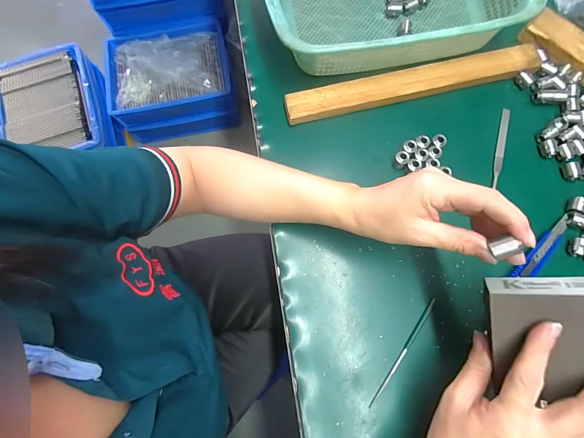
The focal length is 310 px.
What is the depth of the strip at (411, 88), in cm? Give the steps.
Opposite edges: (285, 109), (537, 56)
True size ≈ 31.2 cm
Apparent size = √((537 − 285)² + (109 − 56)²) = 258 px
Distance = focal length × true size ÷ apparent size = 310 × 31.2 ÷ 258 = 37.5 cm
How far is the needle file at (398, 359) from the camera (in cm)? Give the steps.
Opposite edges: (435, 298), (370, 408)
True size ≈ 12.9 cm
Apparent size = √((435 − 370)² + (408 − 298)²) = 128 px
Distance = focal length × true size ÷ apparent size = 310 × 12.9 ÷ 128 = 31.2 cm
